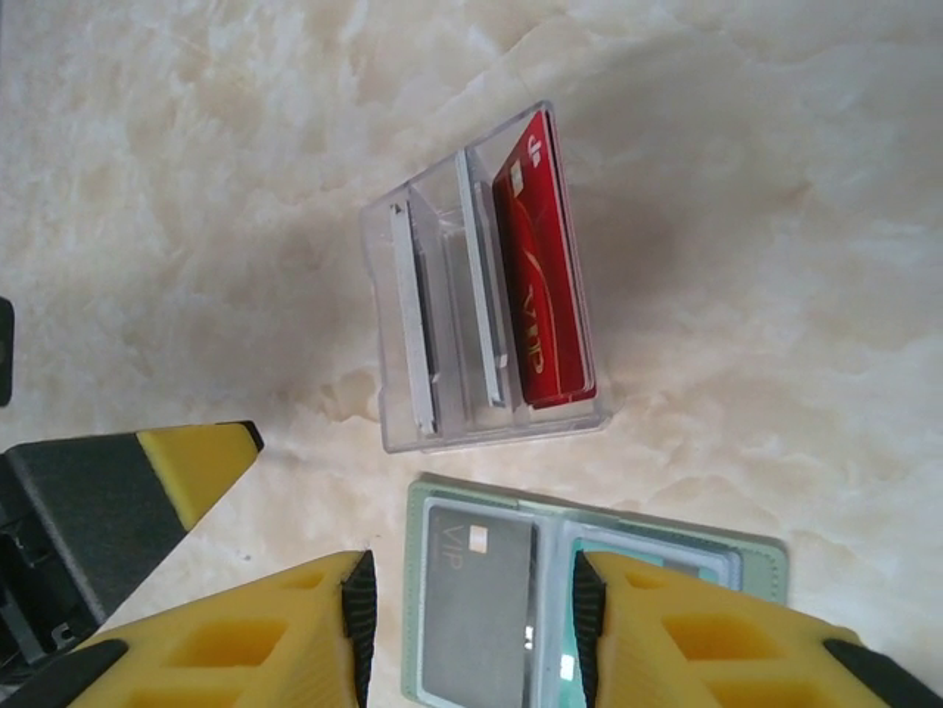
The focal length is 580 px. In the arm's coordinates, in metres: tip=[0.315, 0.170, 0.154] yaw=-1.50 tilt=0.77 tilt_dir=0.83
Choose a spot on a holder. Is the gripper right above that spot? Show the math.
Holder: pixel (755, 568)
Going straight down, the gripper lands at: (691, 482)
Gap right in the image ≈ 0.021 m
Gap up in the image ≈ -0.029 m
Image right, in the arm's axes = (cos(yaw), sin(yaw)) = (cos(-1.50), sin(-1.50)) = (0.071, -0.997)
Image up, in the arm's axes = (-sin(yaw), cos(yaw)) = (0.997, 0.071)
Move = gap right * image right + gap up * image up = 0.021 * (0.071, -0.997) + (-0.029) * (0.997, 0.071) = (-0.027, -0.023) m
Target = tip + move = (0.315, 0.170) + (-0.027, -0.023) = (0.288, 0.147) m
Distance to move = sqrt((-0.027)^2 + (-0.023)^2) = 0.035 m
Lined up (within 0.02 m)? 0.035 >= 0.02, so no
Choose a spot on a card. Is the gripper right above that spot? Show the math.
Card: pixel (479, 598)
Going straight down, the gripper lands at: (691, 482)
Gap right in the image ≈ -0.088 m
Gap up in the image ≈ -0.055 m
Image right, in the arm's axes = (cos(yaw), sin(yaw)) = (cos(-1.50), sin(-1.50)) = (0.071, -0.997)
Image up, in the arm's axes = (-sin(yaw), cos(yaw)) = (0.997, 0.071)
Move = gap right * image right + gap up * image up = -0.088 * (0.071, -0.997) + (-0.055) * (0.997, 0.071) = (-0.061, 0.084) m
Target = tip + move = (0.315, 0.170) + (-0.061, 0.084) = (0.254, 0.254) m
Distance to move = sqrt((-0.061)^2 + 0.084^2) = 0.104 m
Lined up (within 0.02 m)? 0.104 >= 0.02, so no
